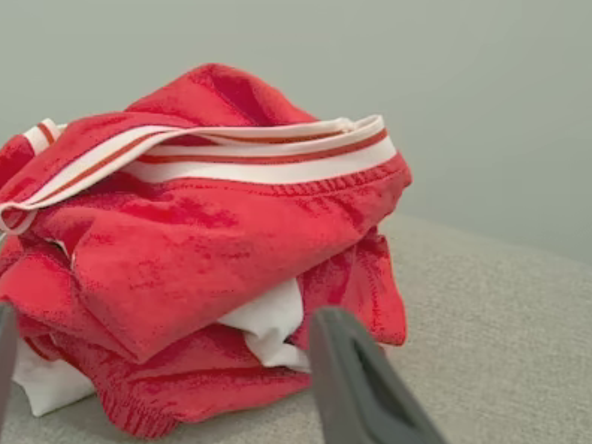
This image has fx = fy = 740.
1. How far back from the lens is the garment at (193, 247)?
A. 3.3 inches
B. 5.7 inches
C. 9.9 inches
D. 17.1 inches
C
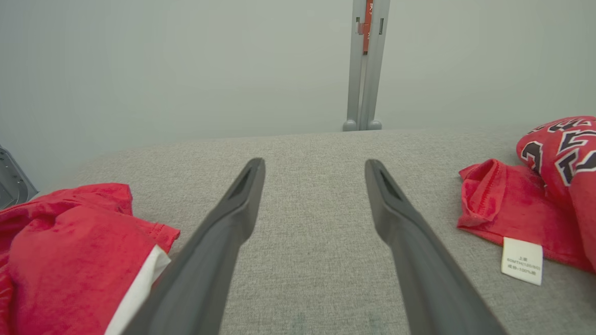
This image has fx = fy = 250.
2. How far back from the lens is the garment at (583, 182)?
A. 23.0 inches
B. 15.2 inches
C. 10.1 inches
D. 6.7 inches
D
